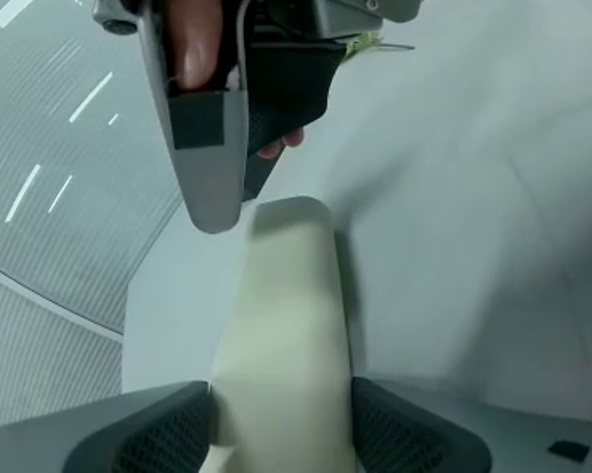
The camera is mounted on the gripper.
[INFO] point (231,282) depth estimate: 25.5 centimetres.
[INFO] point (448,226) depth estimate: 13.0 centimetres.
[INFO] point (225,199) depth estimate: 10.2 centimetres.
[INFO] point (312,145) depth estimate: 32.4 centimetres.
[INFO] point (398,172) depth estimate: 18.4 centimetres.
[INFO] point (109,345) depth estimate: 73.8 centimetres.
